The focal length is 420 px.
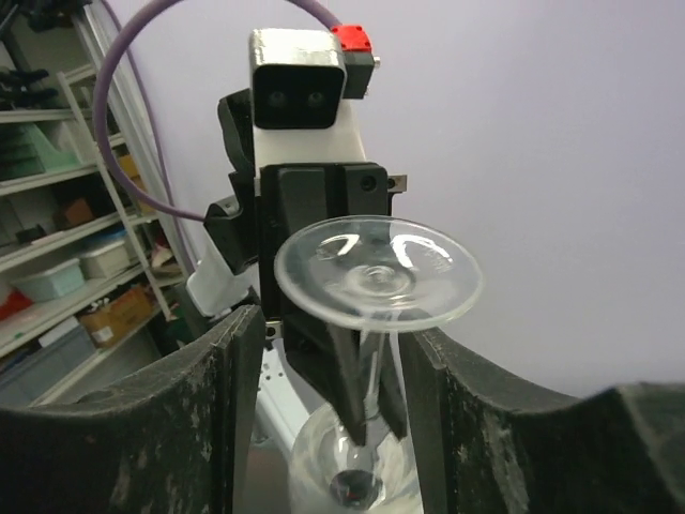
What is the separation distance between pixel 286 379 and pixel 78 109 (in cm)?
224.9

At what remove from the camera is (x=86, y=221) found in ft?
7.21

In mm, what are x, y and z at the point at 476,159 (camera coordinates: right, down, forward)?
(198, -153, 634)

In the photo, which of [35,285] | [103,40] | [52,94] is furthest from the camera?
[52,94]

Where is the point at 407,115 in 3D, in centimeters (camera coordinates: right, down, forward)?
(9.2, -21.8, 63.0)

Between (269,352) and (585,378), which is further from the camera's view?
(585,378)

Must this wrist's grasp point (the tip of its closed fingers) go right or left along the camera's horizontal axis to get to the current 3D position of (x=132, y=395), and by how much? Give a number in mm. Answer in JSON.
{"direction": "left", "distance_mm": 31}

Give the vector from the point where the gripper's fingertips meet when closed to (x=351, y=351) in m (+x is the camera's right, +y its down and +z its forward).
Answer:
(0.008, 0.018, 0.022)

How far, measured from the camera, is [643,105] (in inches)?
22.39

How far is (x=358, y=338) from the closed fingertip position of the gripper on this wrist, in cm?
3.3

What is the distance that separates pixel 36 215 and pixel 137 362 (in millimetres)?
923

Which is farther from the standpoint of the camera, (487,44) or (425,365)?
(487,44)

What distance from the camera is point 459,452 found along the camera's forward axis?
7.1 centimetres

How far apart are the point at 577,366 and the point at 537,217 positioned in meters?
0.28

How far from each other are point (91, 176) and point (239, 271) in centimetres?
236.3

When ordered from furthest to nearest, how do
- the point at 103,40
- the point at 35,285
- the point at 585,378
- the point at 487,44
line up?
the point at 35,285
the point at 585,378
the point at 103,40
the point at 487,44

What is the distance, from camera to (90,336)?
1.98 m

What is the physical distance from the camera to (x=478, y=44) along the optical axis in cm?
58.0

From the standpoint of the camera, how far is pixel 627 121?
57.9cm

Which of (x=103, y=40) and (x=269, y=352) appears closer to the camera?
(x=269, y=352)

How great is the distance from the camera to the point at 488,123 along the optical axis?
2.014 ft

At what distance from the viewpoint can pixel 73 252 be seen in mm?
2166

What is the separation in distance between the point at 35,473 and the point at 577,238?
72.3 cm

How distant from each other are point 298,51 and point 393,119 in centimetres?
47.9

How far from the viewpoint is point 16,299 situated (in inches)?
77.13

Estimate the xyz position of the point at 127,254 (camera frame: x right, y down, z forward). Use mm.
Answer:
(-1175, -31, 2248)

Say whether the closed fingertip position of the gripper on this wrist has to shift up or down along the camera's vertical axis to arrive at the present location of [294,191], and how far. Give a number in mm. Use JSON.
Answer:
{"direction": "up", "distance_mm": 51}
